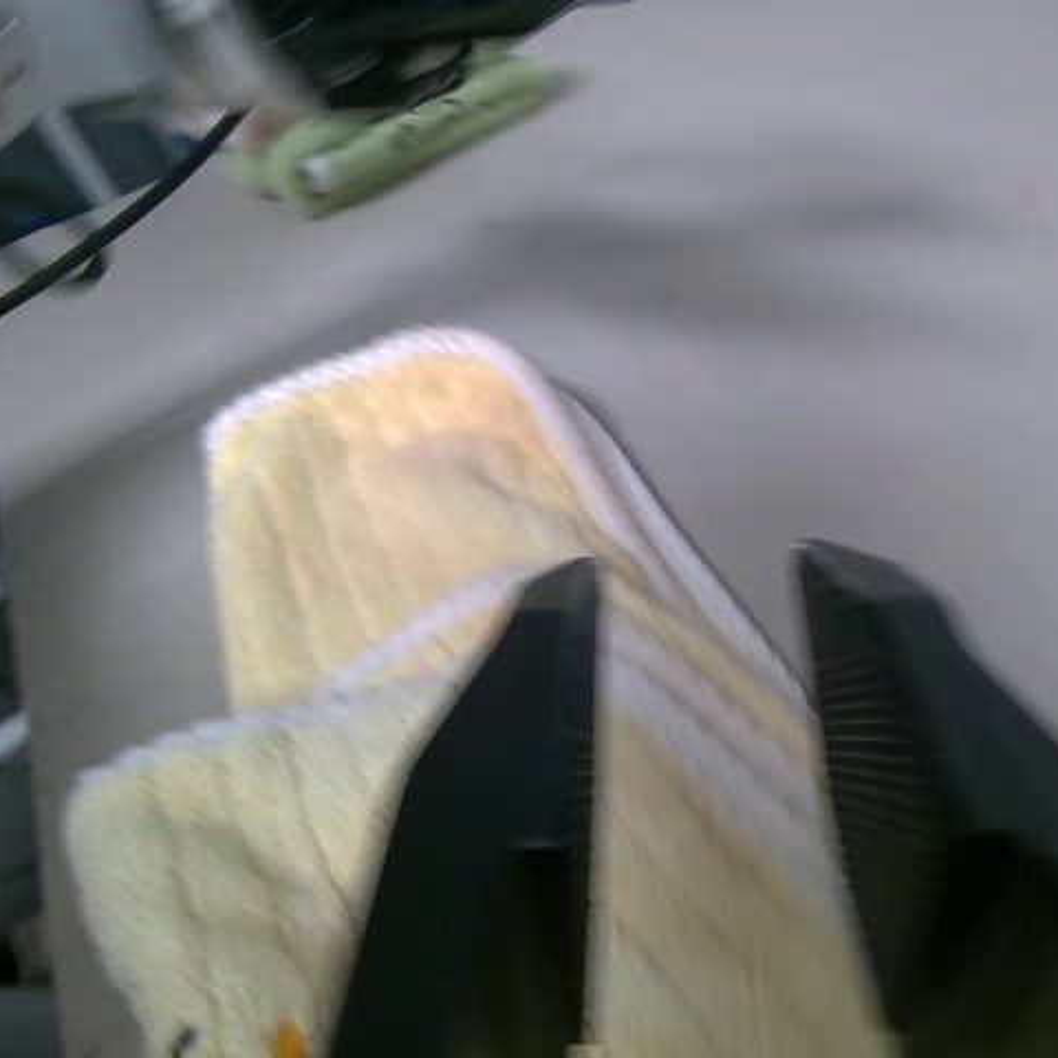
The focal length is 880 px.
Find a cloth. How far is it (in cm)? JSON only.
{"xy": [338, 159], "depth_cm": 44.8}
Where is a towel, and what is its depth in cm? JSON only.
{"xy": [397, 483], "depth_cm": 24.6}
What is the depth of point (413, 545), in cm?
22.8
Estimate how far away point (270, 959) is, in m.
0.15
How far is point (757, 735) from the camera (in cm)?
16.3
